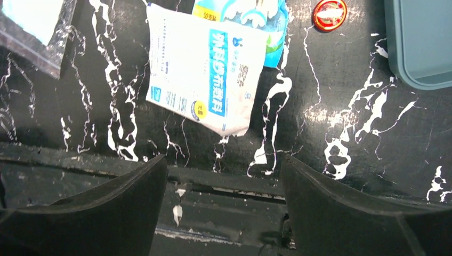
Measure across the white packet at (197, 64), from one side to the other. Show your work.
Real span ≈ 8.7 cm
Opposite edges: (186, 116), (208, 20)
Span in pixels = √((208 − 186)² + (116 − 20)²) = 98 px
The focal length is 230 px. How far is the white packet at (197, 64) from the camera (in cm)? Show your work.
Distance = focal length × real span / span in pixels = 230 × 8.7 / 98 = 20.4 cm
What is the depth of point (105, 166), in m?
0.296
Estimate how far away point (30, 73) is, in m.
0.272
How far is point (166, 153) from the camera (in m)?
0.267
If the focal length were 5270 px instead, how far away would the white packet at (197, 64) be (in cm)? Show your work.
Distance = focal length × real span / span in pixels = 5270 × 8.7 / 98 = 467.8 cm
